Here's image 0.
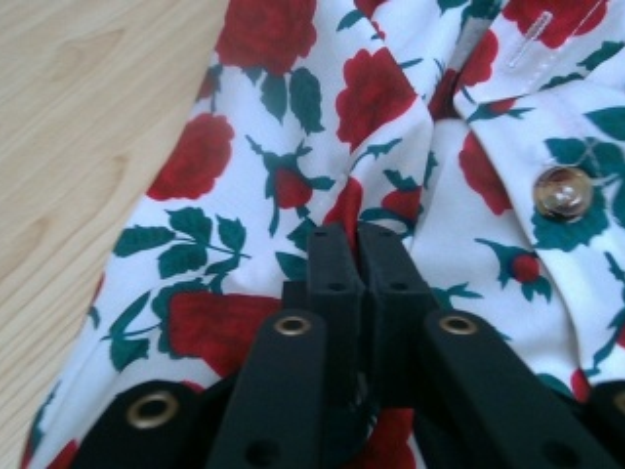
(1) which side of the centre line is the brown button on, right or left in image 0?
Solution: right
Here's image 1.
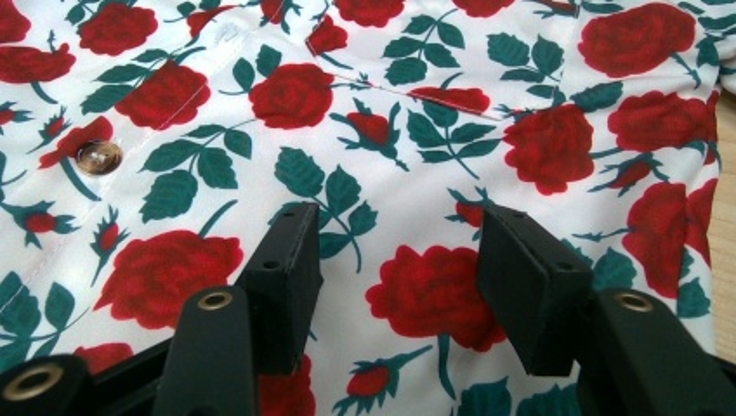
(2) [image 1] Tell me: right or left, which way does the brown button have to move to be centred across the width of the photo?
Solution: right
